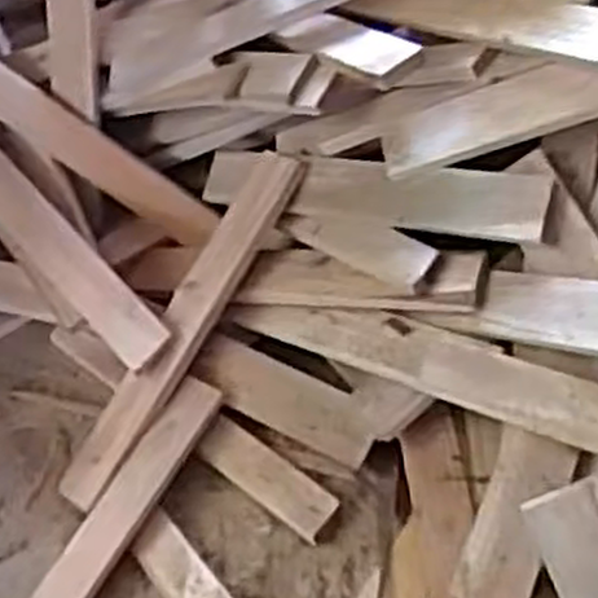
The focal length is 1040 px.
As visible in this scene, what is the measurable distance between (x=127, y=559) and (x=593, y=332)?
57.5 cm

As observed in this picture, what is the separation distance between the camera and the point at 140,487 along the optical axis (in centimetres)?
125.9

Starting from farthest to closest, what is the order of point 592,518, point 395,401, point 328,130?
1. point 328,130
2. point 395,401
3. point 592,518

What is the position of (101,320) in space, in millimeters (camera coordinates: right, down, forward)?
(-257, 28, 1353)

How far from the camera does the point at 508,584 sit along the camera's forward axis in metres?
1.059

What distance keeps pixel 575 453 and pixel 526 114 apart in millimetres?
384

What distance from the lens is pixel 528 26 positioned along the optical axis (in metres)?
1.193

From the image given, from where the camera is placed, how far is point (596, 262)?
3.765 feet

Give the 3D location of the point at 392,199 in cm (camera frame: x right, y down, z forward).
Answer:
(11.3, -11.9, 125.0)

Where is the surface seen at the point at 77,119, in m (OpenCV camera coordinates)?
(-0.312, -0.252, 1.444)

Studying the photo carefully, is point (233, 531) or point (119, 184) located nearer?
point (233, 531)

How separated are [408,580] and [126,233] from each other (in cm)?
62.9

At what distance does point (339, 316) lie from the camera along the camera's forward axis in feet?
4.135

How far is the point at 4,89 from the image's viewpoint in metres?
1.462

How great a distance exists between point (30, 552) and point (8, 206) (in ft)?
1.591

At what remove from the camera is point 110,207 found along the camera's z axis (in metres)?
1.476

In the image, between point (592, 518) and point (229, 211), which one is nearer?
point (592, 518)

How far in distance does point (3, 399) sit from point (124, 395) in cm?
19.2

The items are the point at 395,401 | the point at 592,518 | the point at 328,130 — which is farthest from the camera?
the point at 328,130

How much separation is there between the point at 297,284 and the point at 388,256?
0.424ft

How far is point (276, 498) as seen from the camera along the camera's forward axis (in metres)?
1.226

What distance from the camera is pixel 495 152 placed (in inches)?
47.24
